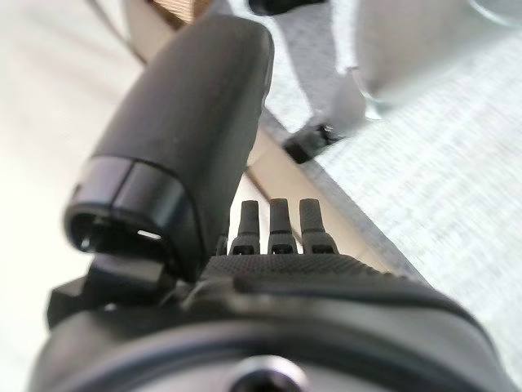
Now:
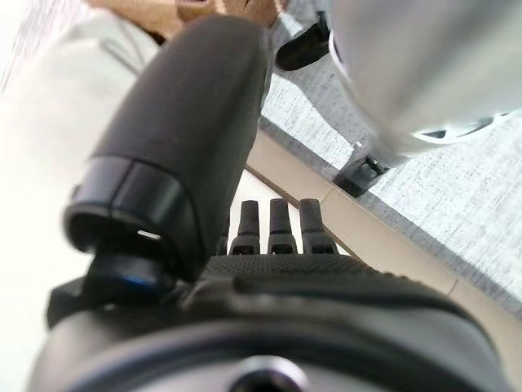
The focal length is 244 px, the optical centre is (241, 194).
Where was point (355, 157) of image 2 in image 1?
[310, 123]
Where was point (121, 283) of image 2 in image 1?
on the gripper
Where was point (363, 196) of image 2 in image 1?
[311, 165]
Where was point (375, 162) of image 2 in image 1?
[327, 132]
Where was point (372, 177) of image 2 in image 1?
[322, 148]
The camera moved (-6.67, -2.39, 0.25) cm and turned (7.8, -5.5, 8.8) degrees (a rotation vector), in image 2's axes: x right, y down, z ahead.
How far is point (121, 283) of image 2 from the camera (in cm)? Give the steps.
Match in image 1: it moves with the camera, so can't triangulate
Estimated depth ≈ 5.2 cm
